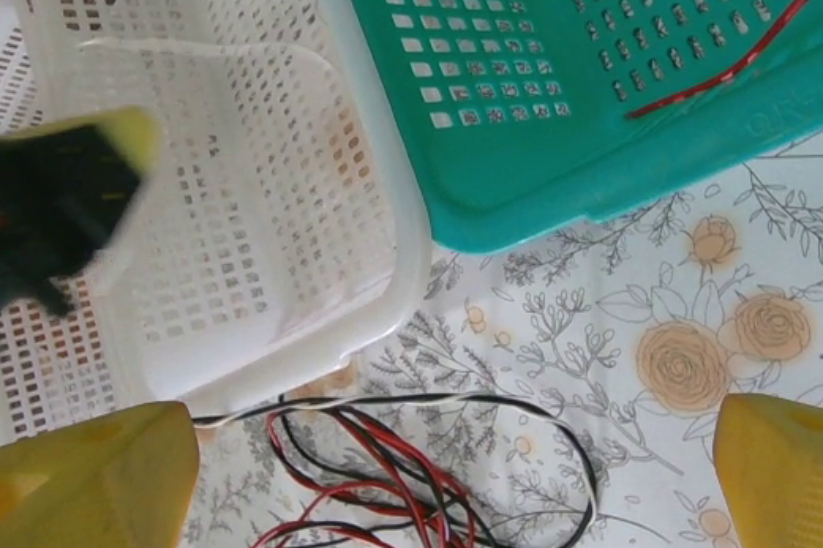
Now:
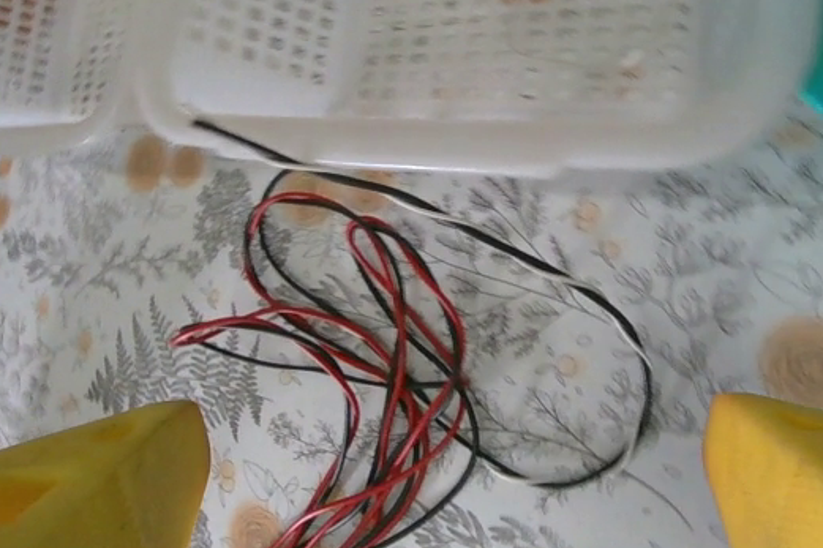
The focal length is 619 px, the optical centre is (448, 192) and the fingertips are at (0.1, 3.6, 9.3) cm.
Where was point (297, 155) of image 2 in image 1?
[221, 412]
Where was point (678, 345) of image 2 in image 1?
[583, 392]
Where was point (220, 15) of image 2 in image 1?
[163, 311]
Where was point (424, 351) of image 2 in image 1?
[426, 481]
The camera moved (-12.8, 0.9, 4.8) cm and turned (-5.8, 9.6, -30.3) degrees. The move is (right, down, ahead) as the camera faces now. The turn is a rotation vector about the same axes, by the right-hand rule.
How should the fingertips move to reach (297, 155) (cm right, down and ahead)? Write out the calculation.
Same point in image 1: (221, 412)
Lens distortion: small
With the camera's turn undone = (221, 412) rotated by (5.8, -9.6, 30.3) degrees = (33, 182)
Shift in x = 33 - 297 = -264 px
Pixels from centre = 33 - 448 = -415 px
Depth = (focal length · move right - pixels from centre · move ahead) / shift = (619 · (-12.8) - (-415) · 4.8) / (-264) = (-7923.2 - (-1992)) / (-264) = -5931.2 / (-264) = 22.5 cm
Right of the camera = (x - centre x) · depth / focal length = (297 - 448) · 22.5 / 619 = -5.5 cm
Down from the camera = (y - centre y) · depth / focal length = (155 - 192) · 22.5 / 619 = -1.3 cm
Offset = (right, down, depth) - fingertips = (-5.5, -1.3, 22.5) - (0.1, 3.6, 9.3) = (-5.6, -4.9, 13.2) cm
Between the fingers? no
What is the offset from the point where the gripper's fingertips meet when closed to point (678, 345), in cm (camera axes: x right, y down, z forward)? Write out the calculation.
Same point in image 1: (583, 392)
Lens distortion: small
With the camera's turn undone = (583, 392) rotated by (5.8, -9.6, 30.3) degrees = (381, 339)
Shift in x = 381 - 678 = -297 px
Pixels from centre = 381 - 448 = -67 px
Depth = (focal length · move right - pixels from centre · move ahead) / shift = (619 · (-12.8) - (-67) · 4.8) / (-297) = (-7923.2 - (-321.6)) / (-297) = -7601.6 / (-297) = 25.6 cm
Right of the camera = (x - centre x) · depth / focal length = (678 - 448) · 25.6 / 619 = 9.5 cm
Down from the camera = (y - centre y) · depth / focal length = (345 - 192) · 25.6 / 619 = 6.3 cm
Offset = (right, down, depth) - fingertips = (9.5, 6.3, 25.6) - (0.1, 3.6, 9.3) = (9.4, 2.7, 16.3) cm
Between the fingers? no
